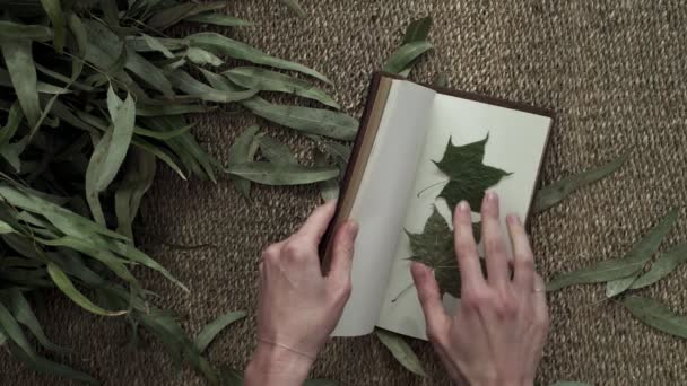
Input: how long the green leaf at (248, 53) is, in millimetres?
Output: 132mm
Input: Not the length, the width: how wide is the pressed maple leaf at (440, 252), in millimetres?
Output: 73mm
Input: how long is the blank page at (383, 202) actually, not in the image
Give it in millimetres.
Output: 219mm
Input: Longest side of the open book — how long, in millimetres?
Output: 240mm
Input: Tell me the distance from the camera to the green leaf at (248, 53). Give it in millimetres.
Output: 818mm
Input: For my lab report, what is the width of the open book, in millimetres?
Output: 155mm
